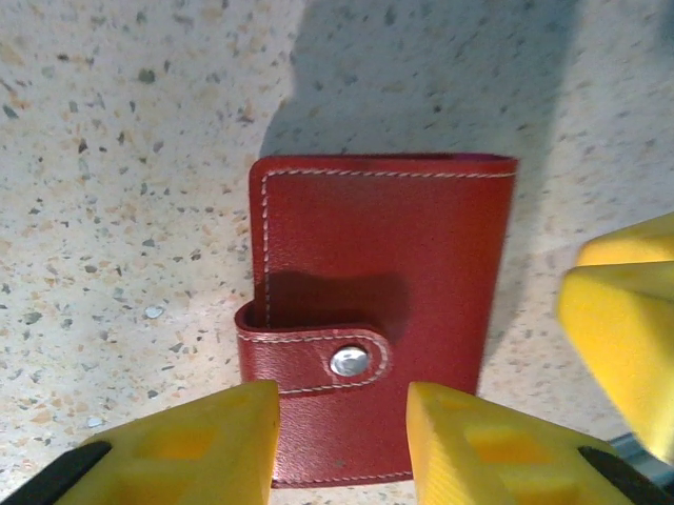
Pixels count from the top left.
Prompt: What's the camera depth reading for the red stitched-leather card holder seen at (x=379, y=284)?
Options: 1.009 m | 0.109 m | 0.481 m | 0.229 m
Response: 0.109 m

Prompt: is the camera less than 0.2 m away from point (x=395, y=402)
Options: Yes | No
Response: Yes

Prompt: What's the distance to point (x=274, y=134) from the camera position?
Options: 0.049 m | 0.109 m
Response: 0.109 m

